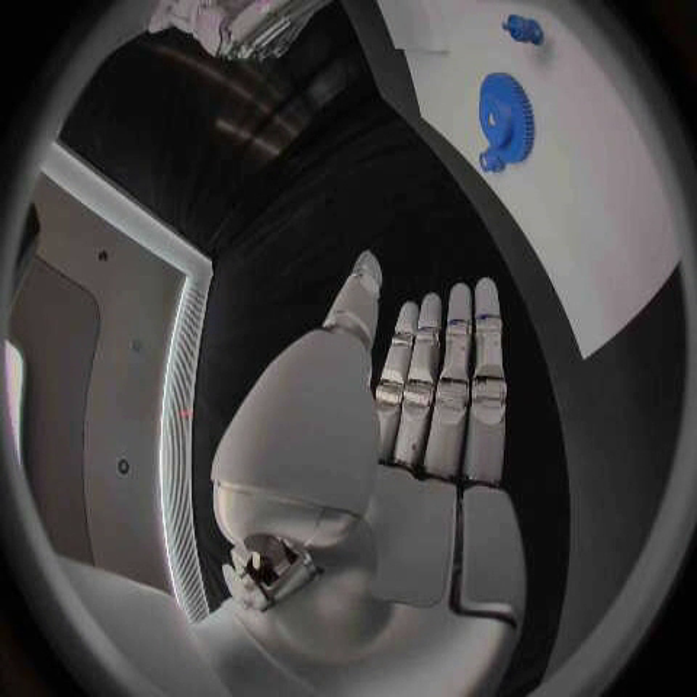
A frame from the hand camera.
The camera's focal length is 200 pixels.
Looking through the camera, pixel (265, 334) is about 96.4 cm away.
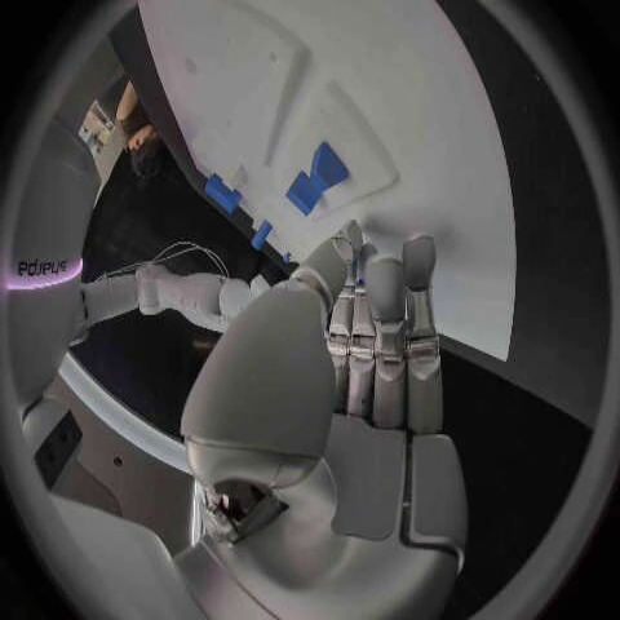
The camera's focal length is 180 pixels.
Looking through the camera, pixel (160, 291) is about 37.4 cm away.
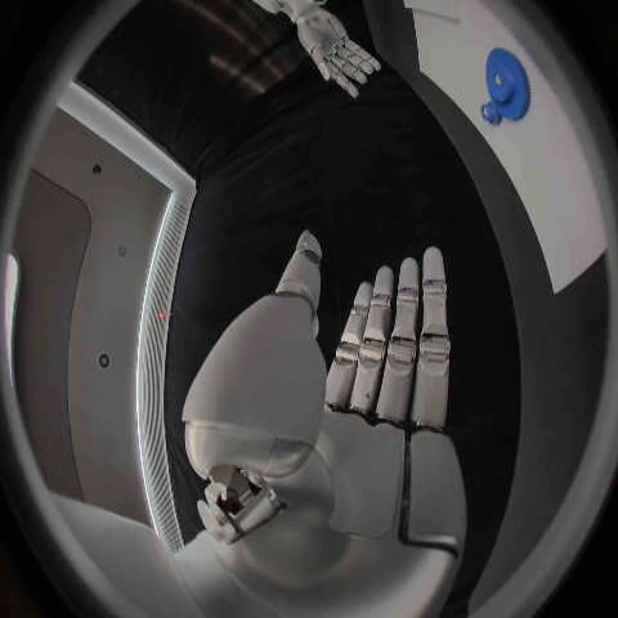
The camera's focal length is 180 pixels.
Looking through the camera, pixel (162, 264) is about 128.1 cm away.
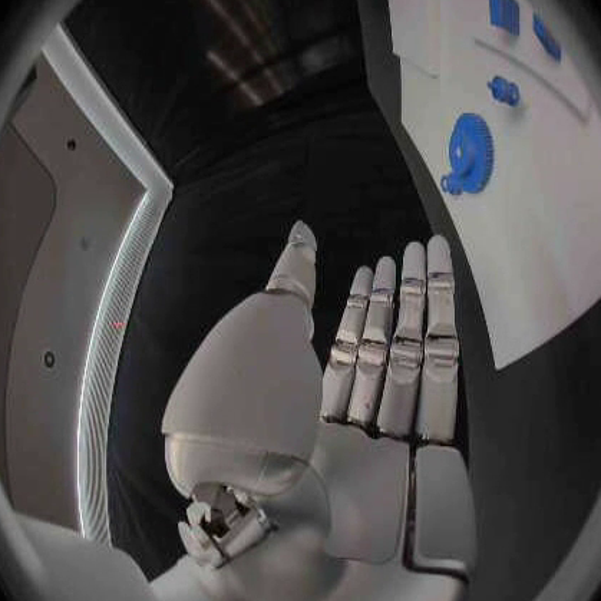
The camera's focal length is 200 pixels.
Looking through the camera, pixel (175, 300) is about 101.5 cm away.
